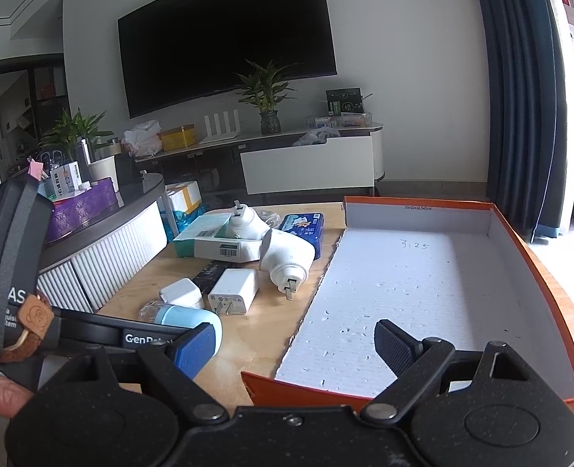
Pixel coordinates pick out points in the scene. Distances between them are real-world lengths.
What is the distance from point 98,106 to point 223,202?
1310 millimetres

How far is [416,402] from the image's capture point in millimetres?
56

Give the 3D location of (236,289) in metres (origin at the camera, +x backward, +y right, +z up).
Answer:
(-0.294, -0.051, -0.056)

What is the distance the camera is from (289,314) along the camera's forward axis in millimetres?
285

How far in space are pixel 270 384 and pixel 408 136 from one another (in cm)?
167.4

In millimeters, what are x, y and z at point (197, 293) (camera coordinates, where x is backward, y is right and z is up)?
(-300, -95, -63)

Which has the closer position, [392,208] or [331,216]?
[392,208]

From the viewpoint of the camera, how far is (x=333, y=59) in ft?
4.59

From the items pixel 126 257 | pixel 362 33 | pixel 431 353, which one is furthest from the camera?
pixel 362 33

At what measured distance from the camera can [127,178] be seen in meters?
0.82

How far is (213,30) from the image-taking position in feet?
4.59

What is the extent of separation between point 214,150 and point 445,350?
60.91 inches

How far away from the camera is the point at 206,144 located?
5.061ft

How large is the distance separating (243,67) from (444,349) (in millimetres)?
1738

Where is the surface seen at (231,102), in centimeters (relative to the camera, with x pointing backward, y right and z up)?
(-161.9, -32.6, 77.8)

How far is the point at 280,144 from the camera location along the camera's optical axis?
1.39 metres

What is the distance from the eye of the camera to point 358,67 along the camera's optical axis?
1427mm

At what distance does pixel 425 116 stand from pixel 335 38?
0.66 m

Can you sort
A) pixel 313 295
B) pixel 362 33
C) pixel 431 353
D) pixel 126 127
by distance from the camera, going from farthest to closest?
pixel 126 127, pixel 362 33, pixel 313 295, pixel 431 353

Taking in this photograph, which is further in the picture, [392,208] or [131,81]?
[131,81]

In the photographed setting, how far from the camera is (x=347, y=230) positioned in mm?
438

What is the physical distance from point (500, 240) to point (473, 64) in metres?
1.54
